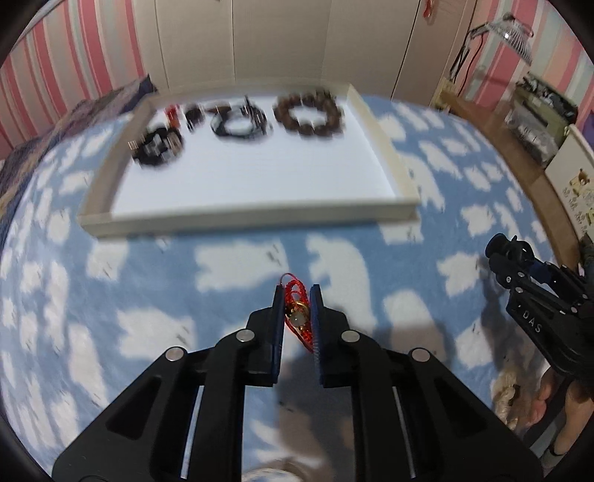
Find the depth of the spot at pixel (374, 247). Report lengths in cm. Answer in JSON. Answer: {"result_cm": 20.0}
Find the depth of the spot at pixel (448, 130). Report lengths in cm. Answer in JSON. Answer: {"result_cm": 33.0}
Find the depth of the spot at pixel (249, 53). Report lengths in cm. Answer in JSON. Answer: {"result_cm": 72.6}
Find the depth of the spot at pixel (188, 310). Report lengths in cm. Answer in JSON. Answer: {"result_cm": 15.6}
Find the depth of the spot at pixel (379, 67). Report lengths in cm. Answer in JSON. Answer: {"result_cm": 84.0}
